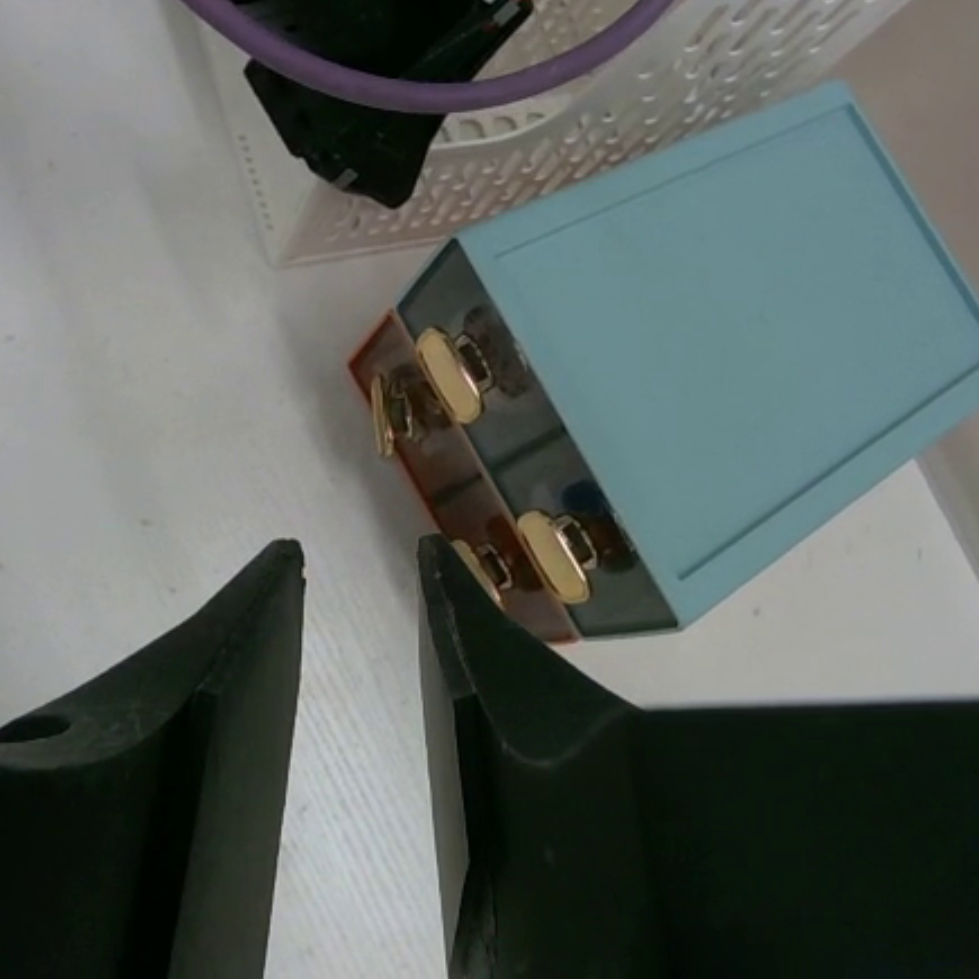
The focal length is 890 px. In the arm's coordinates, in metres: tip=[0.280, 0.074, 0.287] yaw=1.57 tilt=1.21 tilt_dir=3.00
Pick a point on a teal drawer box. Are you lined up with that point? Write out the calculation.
Teal drawer box: at (649, 372)
Where the gripper would land if lowered vertically: (167, 668)
Offset right in the picture ≈ 0.151 m
Offset up in the picture ≈ 0.099 m
Picture right, in the arm's axes = (cos(yaw), sin(yaw)) = (cos(1.57), sin(1.57)) = (0.001, 1.000)
Picture up, in the arm's axes = (-sin(yaw), cos(yaw)) = (-1.000, 0.001)
Move = offset right × picture right + offset up × picture up = 0.151 × (0.001, 1.000) + 0.099 × (-1.000, 0.001) = (-0.099, 0.151) m
Goal = tip + move = (0.280, 0.074) + (-0.099, 0.151) = (0.181, 0.225) m
Distance to move = √((-0.099)² + 0.151²) = 0.181 m
Lined up (within 0.02 m)? 0.181 ≥ 0.02, so no
